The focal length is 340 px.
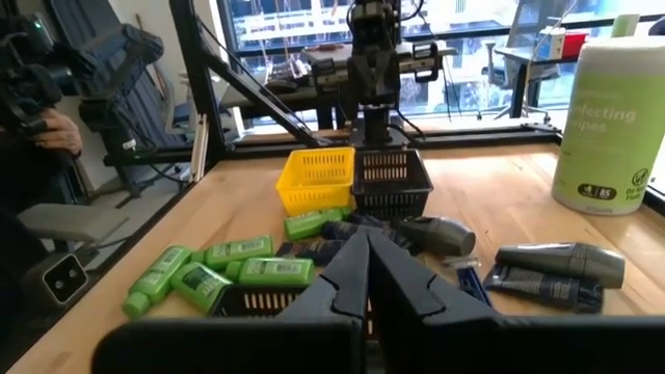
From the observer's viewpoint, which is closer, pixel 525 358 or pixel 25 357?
pixel 525 358

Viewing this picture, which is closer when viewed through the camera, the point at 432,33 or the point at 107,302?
the point at 107,302

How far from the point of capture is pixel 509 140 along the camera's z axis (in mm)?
700

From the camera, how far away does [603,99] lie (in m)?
0.393

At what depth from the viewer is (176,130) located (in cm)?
240.3

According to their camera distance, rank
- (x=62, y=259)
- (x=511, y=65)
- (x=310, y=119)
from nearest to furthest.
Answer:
1. (x=62, y=259)
2. (x=310, y=119)
3. (x=511, y=65)

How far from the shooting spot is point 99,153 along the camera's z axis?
275.4 centimetres

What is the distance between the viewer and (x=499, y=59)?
2.989m

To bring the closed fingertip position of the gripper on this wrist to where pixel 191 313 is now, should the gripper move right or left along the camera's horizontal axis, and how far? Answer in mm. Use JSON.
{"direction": "left", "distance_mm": 166}

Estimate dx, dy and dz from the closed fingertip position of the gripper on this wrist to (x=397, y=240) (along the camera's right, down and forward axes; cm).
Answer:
(6.1, 4.7, 30.5)

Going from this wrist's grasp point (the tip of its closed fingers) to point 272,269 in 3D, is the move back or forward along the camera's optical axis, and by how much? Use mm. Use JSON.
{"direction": "forward", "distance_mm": 260}

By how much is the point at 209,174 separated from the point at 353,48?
0.400 m

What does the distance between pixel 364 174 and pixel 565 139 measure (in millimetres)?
303

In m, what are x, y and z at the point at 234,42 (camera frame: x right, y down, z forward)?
(-1.078, -1.489, 3.433)

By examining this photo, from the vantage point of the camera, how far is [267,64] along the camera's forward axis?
348.3 centimetres

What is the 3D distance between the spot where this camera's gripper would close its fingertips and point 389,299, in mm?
32

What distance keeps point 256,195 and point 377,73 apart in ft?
0.960

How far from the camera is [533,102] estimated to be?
317.4 cm

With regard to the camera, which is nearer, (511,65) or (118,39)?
(118,39)

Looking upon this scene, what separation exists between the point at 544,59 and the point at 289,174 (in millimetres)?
2033

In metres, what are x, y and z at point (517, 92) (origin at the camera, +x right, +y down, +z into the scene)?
(1.273, -0.672, 2.384)

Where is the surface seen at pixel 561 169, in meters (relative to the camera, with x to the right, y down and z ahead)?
(0.311, -0.024, 0.467)

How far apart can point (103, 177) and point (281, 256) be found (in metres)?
3.031

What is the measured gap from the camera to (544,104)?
10.622ft

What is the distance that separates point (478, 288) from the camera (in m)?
0.340

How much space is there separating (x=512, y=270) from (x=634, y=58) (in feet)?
0.872

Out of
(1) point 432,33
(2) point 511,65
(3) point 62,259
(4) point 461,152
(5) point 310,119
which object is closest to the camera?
(3) point 62,259
